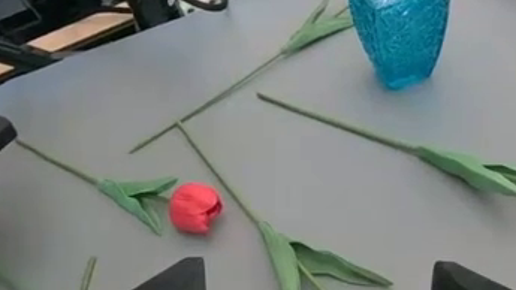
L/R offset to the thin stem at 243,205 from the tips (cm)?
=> left by 3.9 centimetres
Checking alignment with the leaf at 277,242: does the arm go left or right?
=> left
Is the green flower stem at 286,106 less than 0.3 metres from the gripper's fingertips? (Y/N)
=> N
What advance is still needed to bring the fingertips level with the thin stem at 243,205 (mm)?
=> 273 millimetres
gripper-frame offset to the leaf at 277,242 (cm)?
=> left by 1.1 centimetres, then down by 9.9 centimetres, then forward by 21.9 centimetres
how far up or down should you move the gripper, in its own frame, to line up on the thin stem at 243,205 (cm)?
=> down by 9.2 centimetres
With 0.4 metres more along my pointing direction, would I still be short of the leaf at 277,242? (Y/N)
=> N
